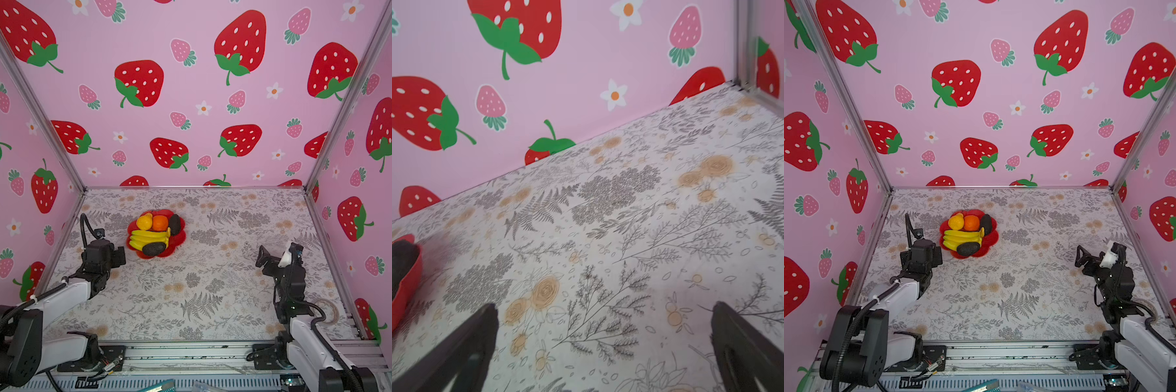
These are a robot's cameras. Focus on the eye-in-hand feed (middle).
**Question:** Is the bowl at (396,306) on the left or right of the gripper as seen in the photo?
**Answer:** left

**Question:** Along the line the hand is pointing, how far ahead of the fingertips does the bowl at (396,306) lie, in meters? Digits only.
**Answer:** 0.14

